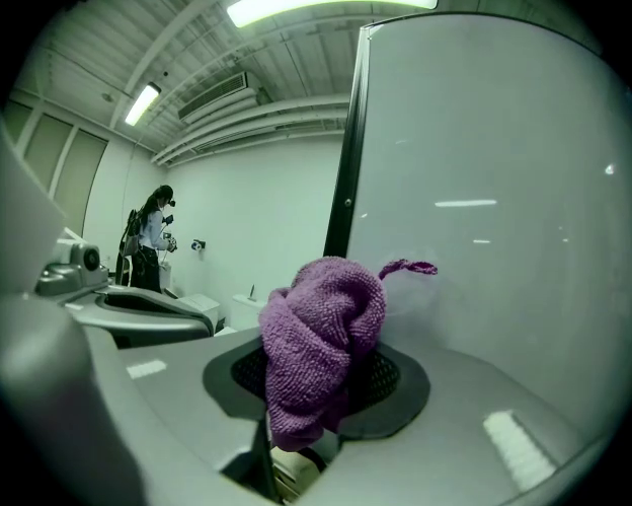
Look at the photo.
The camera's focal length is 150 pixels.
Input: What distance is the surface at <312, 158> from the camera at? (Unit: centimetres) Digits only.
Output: 155.6
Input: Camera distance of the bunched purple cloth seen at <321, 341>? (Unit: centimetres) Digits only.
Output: 5.8
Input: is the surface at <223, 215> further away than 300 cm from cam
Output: no
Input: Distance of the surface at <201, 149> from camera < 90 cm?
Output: no
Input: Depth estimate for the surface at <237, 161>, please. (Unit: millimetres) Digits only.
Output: 1832
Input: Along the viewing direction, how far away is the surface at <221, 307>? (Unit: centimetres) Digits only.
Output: 189.9
